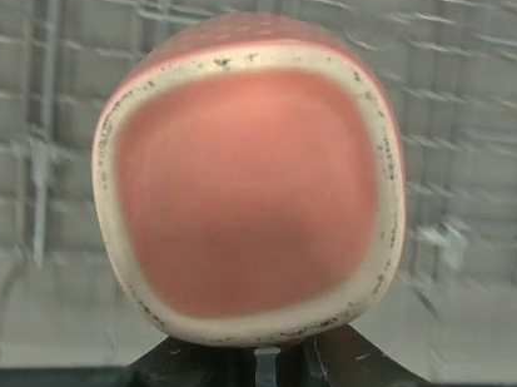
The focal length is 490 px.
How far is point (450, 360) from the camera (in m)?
0.331
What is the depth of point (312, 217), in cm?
7.6
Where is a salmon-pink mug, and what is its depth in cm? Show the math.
Position in the image: (250, 174)
Opposite edges: (94, 192), (402, 166)
Size in pixels = sqrt((402 - 94)^2 + (192 - 166)^2) = 309 px
Real size ≈ 4.9 cm
Distance from the camera = focal length * real size / size in pixels = 490 * 4.9 / 309 = 7.8 cm
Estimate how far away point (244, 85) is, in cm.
7.1
